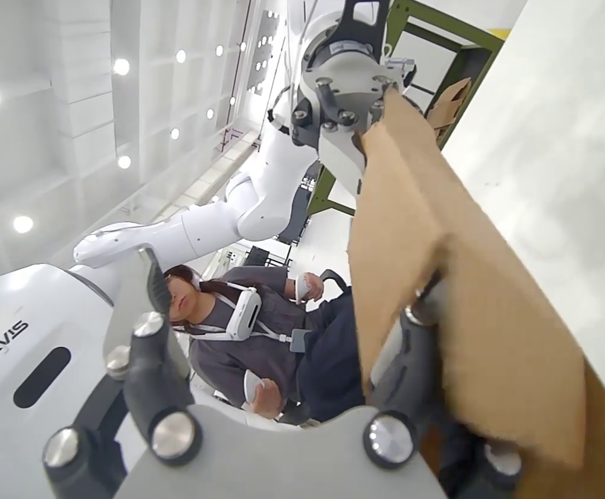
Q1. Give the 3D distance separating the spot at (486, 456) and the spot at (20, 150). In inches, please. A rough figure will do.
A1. 189 in

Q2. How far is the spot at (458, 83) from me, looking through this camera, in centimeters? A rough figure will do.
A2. 84 cm

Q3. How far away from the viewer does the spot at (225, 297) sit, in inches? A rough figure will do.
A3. 36 in

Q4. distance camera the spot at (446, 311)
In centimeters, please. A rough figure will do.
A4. 9 cm

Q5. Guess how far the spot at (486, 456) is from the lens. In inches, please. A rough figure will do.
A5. 3 in

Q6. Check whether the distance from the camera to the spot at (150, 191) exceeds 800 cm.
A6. No

